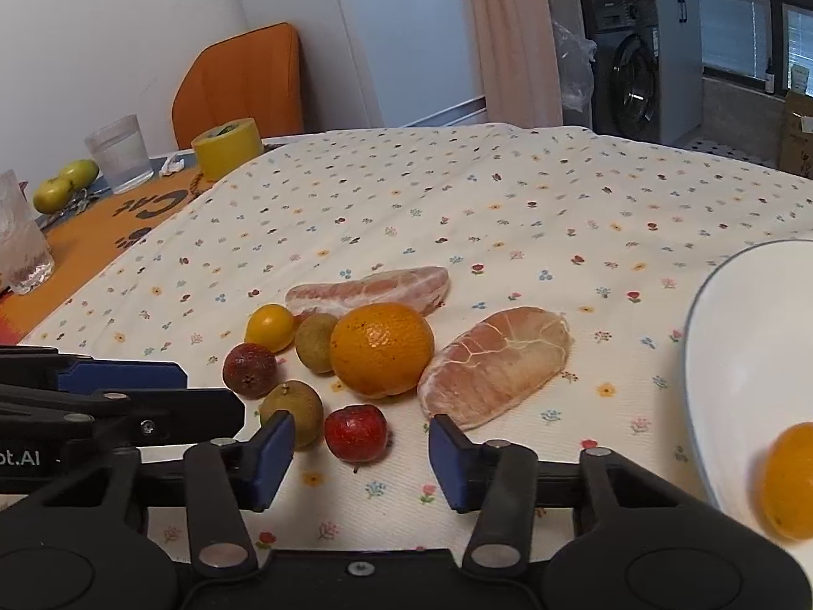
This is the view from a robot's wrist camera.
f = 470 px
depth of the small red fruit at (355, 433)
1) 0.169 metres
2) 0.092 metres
1) 0.169 metres
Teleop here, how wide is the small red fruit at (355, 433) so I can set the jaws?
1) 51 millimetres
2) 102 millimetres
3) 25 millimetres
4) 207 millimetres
3) 25 millimetres
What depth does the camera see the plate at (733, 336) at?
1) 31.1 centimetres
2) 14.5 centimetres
2) 14.5 centimetres
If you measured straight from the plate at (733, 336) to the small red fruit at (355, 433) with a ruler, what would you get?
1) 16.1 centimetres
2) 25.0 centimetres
1) 16.1 centimetres
